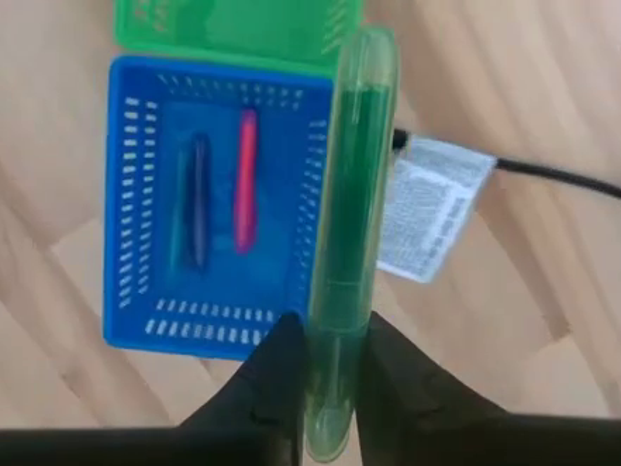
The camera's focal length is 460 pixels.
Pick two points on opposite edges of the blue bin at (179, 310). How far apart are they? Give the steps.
Physical span ≈ 15.4 cm
Opposite edges: (192, 354), (223, 66)
Span in the image = √((223 - 192)² + (354 - 66)²) = 290 px
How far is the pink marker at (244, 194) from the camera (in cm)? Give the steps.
Physical span ≈ 8.7 cm
Opposite edges: (244, 252), (246, 110)
Span in the image = √((246 - 244)² + (252 - 110)²) = 142 px
Distance from the camera = focal length · physical span / span in the image = 460 · 8.7 / 142 = 28.2 cm
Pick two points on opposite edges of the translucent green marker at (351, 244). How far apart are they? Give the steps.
Physical span ≈ 1.0 cm
Opposite edges: (318, 240), (377, 248)
Span in the image = √((377 - 318)² + (248 - 240)²) = 60 px
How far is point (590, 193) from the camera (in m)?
0.290
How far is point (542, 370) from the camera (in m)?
0.322
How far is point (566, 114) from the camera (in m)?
0.278
